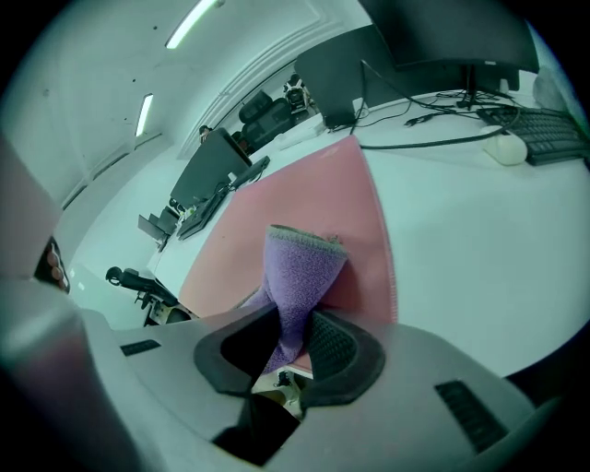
distance between the cloth at (x=300, y=268) and pixel (x=200, y=244): 45.3 cm.
distance between pixel (x=264, y=138) and pixel (x=223, y=265): 128.0 cm.
distance between pixel (x=184, y=144) and pixel (x=391, y=175): 517.7 cm.
distance between pixel (x=351, y=165) and pixel (x=230, y=139): 58.6 cm.
pixel (x=184, y=144) camera depth: 312.1 cm.
greater camera distance (the cloth at (x=300, y=268), pixel (x=223, y=265)): Pixel (x=223, y=265).
